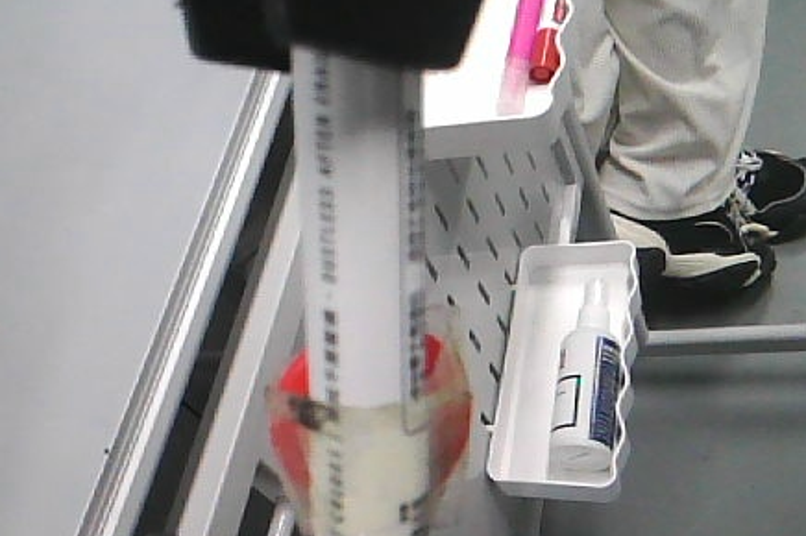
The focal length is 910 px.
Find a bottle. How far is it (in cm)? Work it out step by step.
Position in the image: (585, 429)
Edges: (559, 373), (620, 377)
Apparent size = √((620 − 559)² + (377 − 373)²) = 61 px
Actual size ≈ 4.0 cm
Distance from the camera = focal length × actual size ÷ apparent size = 910 × 4.0 ÷ 61 = 59.7 cm
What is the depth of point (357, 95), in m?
0.095
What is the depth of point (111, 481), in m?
0.291
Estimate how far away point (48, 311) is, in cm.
27.1
